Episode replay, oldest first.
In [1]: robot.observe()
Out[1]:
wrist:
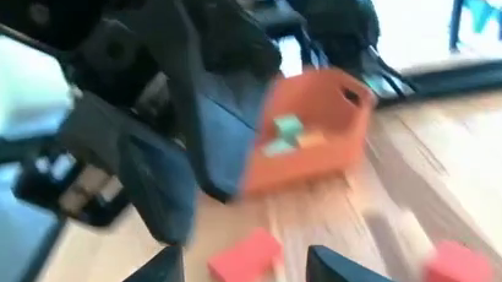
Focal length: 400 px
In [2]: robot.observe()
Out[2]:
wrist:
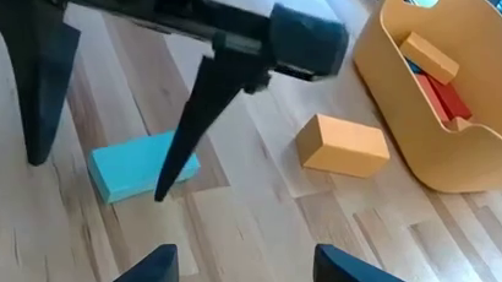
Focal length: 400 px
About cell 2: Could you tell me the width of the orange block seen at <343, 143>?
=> ~40 mm
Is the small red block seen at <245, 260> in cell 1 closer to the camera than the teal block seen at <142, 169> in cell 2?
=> no
